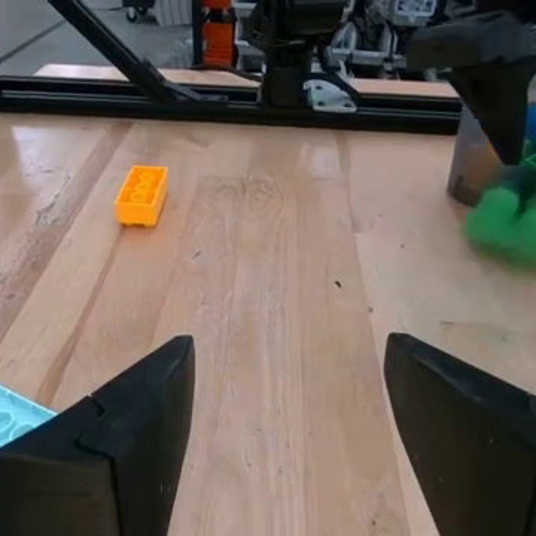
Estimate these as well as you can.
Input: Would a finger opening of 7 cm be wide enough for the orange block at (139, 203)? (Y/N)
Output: Y
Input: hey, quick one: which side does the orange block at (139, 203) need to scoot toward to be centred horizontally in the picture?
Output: right
